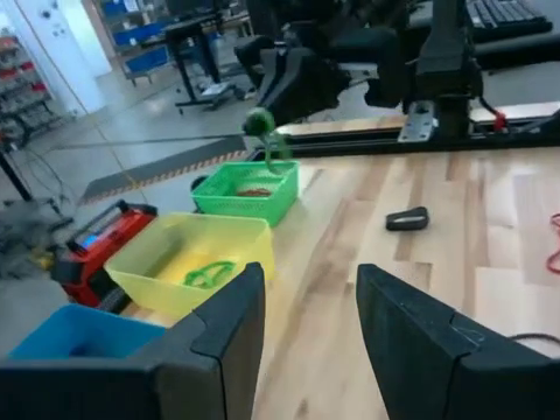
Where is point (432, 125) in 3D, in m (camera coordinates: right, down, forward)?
(0.269, -0.149, 0.669)

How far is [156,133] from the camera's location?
4.32 meters

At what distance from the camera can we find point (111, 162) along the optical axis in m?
3.85

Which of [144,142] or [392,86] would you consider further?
[144,142]

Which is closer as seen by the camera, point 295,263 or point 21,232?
point 295,263

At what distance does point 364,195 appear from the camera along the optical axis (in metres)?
0.58

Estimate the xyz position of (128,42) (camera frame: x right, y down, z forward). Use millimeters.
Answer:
(-2128, -2355, 5290)

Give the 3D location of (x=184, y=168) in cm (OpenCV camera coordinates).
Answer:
(-81.7, -35.5, 324.4)

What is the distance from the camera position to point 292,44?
1.099 feet

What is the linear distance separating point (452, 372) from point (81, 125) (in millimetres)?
6192

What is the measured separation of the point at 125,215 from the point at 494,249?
1.69 meters

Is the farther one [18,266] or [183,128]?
[183,128]

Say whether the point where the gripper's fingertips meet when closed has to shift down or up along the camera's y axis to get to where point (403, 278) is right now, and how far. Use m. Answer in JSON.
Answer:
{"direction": "down", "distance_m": 0.055}

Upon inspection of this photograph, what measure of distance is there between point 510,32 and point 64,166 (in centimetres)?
438.6

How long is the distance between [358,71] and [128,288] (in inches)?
14.11

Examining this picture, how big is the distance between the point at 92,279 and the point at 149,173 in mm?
1909

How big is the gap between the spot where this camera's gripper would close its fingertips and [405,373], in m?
0.04

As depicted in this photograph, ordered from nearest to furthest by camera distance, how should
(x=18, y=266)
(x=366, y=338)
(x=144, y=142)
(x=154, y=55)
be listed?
(x=366, y=338)
(x=18, y=266)
(x=144, y=142)
(x=154, y=55)

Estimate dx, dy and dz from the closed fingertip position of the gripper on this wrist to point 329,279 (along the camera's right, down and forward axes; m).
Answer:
(0.048, 0.061, 0.333)

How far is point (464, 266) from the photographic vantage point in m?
0.41

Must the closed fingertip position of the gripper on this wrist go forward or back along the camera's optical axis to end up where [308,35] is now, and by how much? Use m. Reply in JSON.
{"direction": "forward", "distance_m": 0.212}

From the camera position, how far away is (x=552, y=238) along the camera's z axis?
0.41m

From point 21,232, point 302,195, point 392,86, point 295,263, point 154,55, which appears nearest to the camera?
point 392,86

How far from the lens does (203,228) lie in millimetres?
523

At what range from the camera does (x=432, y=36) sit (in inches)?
21.83

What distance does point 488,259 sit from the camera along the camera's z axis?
40.7 centimetres

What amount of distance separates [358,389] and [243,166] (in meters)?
0.43
